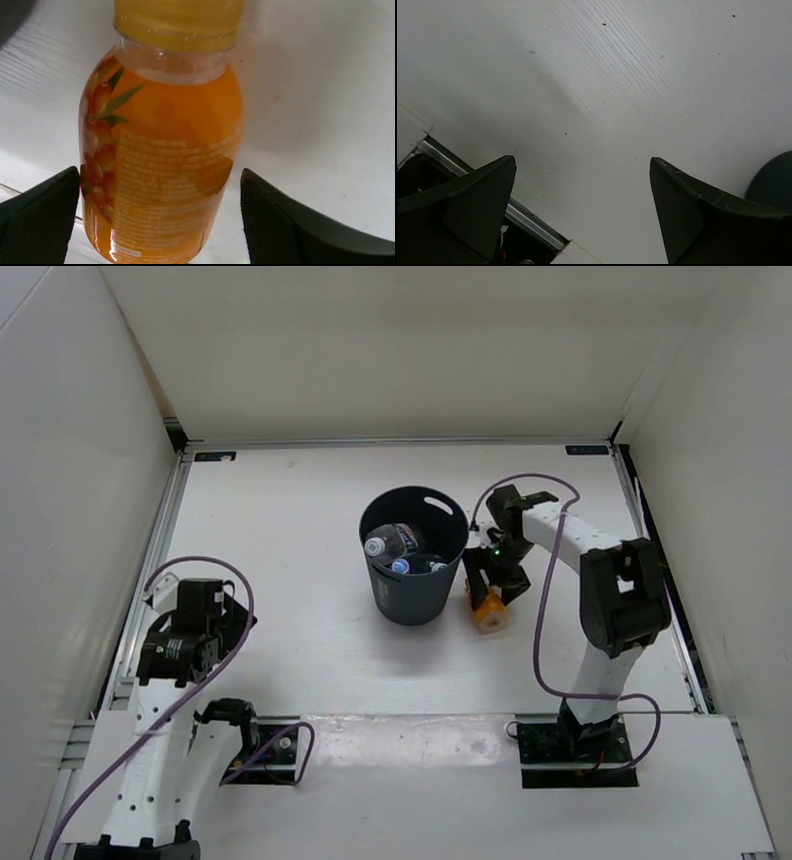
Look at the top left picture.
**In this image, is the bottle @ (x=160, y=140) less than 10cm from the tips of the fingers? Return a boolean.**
True

